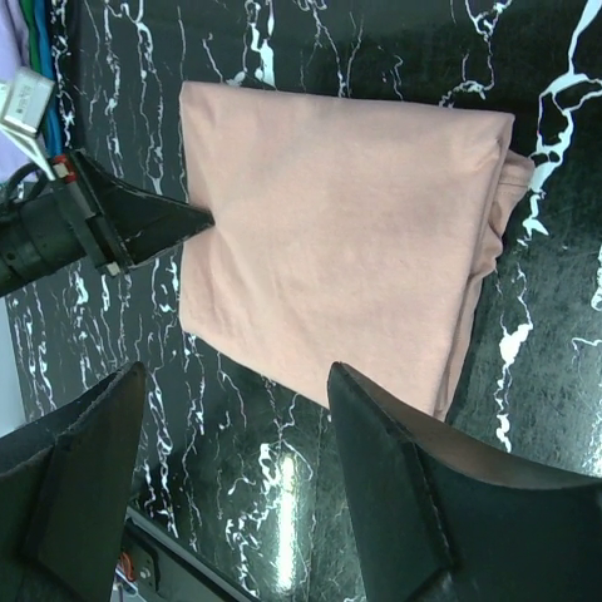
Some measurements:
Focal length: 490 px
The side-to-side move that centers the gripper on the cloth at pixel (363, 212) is 8cm right.
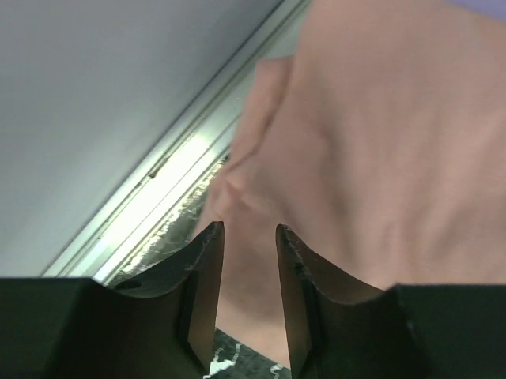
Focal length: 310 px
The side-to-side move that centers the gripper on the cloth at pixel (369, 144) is 6cm right.
